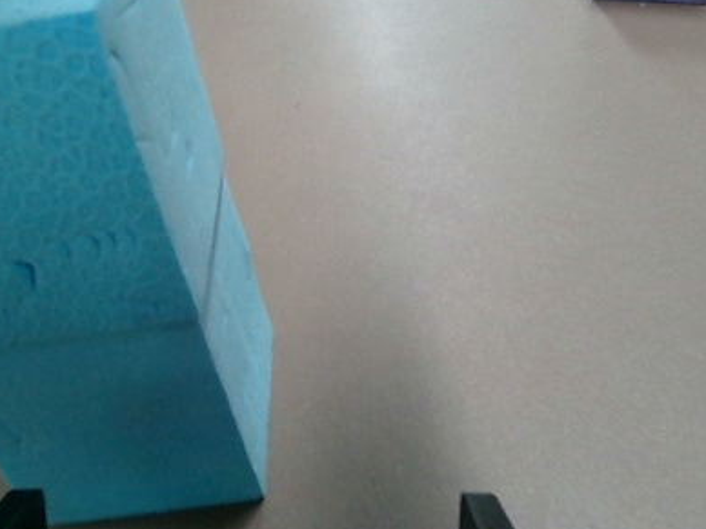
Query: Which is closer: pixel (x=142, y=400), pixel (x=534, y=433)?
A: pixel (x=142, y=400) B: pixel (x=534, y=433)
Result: A
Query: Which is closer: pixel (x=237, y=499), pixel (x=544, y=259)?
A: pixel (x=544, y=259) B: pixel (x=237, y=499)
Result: B
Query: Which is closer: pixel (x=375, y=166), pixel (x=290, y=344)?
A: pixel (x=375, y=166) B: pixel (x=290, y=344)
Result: B
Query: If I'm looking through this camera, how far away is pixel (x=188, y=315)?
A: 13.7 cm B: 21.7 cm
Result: A
